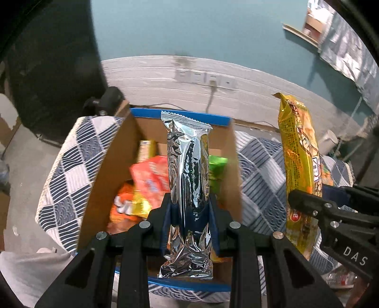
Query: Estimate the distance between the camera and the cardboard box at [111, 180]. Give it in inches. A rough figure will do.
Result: about 10 inches
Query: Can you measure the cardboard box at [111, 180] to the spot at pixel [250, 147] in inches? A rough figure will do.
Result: about 13 inches
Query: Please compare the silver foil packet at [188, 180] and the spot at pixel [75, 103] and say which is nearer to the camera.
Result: the silver foil packet at [188, 180]
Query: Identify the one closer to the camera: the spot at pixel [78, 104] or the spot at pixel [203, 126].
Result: the spot at pixel [203, 126]
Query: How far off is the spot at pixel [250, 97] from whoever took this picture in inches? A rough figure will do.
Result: about 30 inches
